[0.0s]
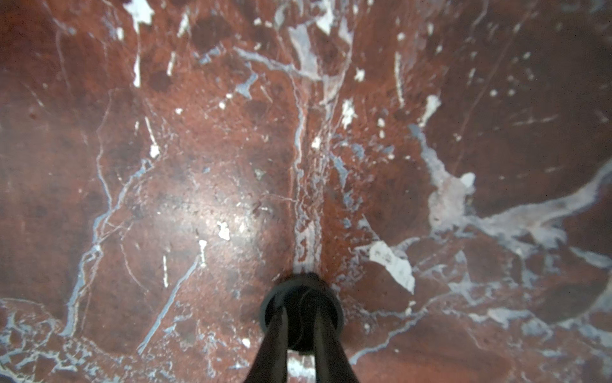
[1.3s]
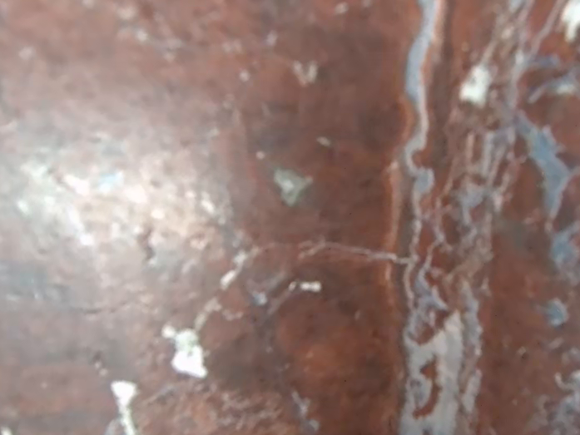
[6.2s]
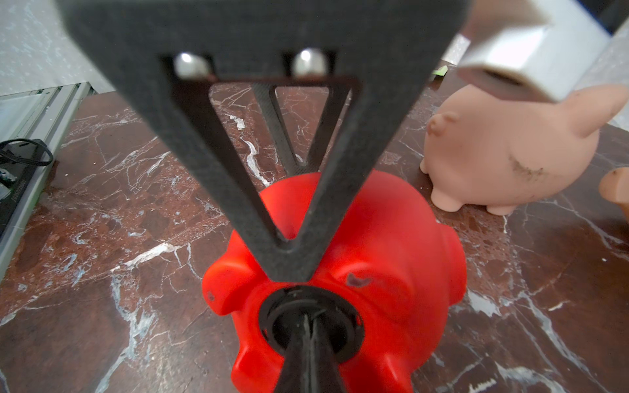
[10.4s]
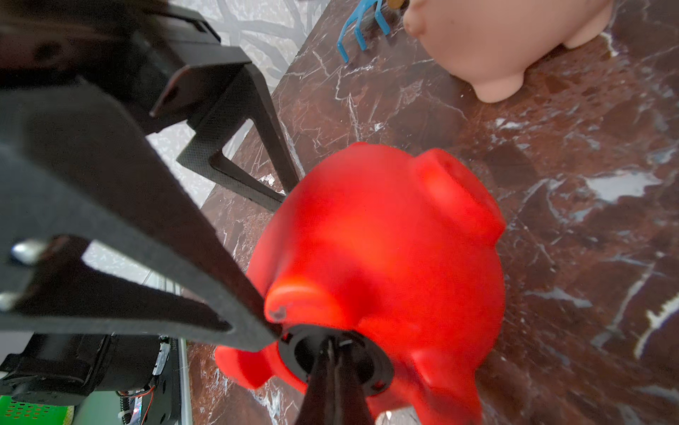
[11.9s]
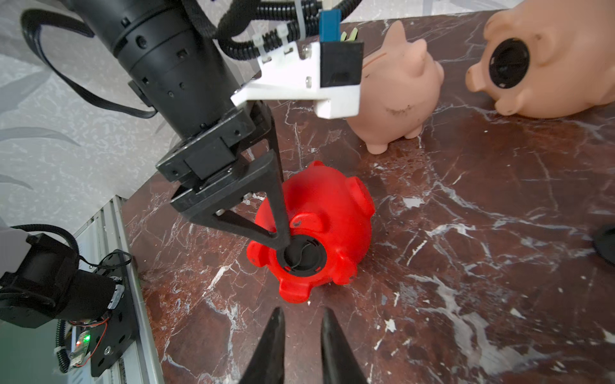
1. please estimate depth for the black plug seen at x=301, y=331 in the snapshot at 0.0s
About 9.4 cm.
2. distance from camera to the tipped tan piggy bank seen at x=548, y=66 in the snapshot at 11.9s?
I'd estimate 18.9 cm.
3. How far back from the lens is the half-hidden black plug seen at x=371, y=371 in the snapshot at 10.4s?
Roughly 8.6 cm from the viewpoint.
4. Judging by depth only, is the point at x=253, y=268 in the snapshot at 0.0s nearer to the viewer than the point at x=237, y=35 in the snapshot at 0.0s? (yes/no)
no
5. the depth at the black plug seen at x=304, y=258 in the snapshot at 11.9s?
I'd estimate 19.1 cm.
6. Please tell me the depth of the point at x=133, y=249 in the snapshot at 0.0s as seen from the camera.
I'd estimate 9.8 cm.
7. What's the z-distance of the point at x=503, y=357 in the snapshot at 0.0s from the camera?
I'd estimate 9.8 cm.
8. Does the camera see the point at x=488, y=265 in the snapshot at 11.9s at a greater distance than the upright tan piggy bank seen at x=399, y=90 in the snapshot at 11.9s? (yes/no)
no
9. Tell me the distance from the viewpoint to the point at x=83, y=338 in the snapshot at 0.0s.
It's about 11.2 cm away.
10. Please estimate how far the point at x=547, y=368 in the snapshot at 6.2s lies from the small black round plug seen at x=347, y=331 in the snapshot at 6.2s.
Straight line: 15.4 cm.
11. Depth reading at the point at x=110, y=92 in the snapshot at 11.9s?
49.4 cm, roughly.
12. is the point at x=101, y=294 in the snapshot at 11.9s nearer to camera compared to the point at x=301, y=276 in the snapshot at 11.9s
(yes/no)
no
